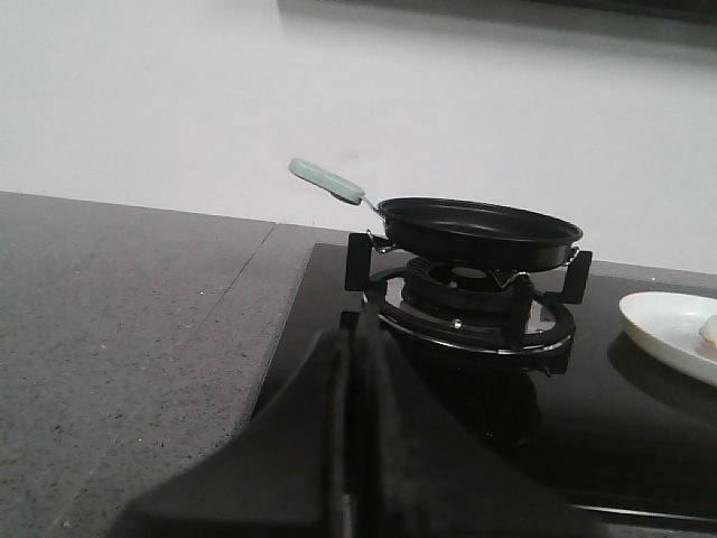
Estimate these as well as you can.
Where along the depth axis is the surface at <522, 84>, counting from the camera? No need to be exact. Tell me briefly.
That's 693 mm.
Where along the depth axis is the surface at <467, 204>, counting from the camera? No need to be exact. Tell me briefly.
That's 536 mm.
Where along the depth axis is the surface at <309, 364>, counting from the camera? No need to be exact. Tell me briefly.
That's 99 mm.
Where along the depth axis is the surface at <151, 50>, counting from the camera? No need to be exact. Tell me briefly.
That's 689 mm.
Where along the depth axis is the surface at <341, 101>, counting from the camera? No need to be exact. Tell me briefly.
That's 703 mm.
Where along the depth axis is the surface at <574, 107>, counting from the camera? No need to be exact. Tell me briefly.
That's 699 mm.
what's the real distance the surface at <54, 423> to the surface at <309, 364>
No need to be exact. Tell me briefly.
roughly 239 mm
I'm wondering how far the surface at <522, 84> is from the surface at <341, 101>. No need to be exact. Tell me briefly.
Close to 229 mm.
